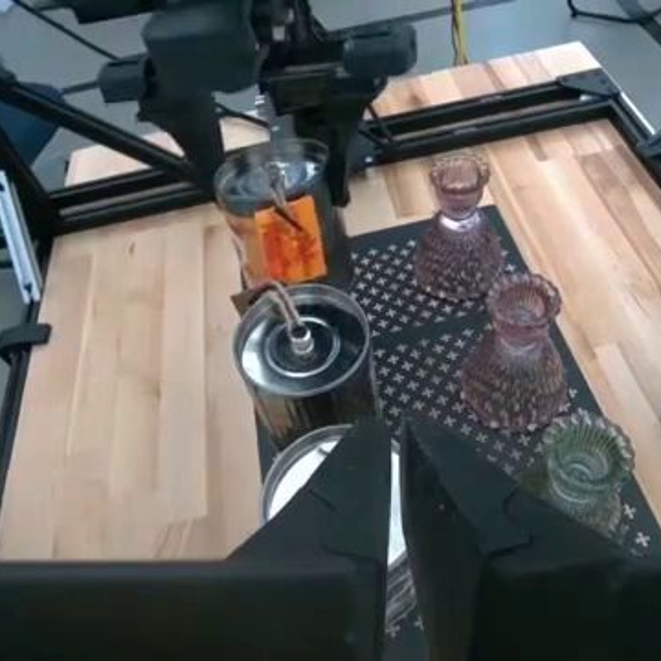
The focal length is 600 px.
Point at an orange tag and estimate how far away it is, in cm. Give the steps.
Pixel: (292, 235)
Edge pixels: (262, 247), (320, 234)
Span in the image = √((320 − 262)² + (247 − 234)²) = 59 px
Real span ≈ 3.6 cm
Distance from the camera = focal length × real span ÷ span in the image = 600 × 3.6 ÷ 59 = 36.6 cm
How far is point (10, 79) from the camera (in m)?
0.617
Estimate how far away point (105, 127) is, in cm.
67.6
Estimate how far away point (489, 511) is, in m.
0.068
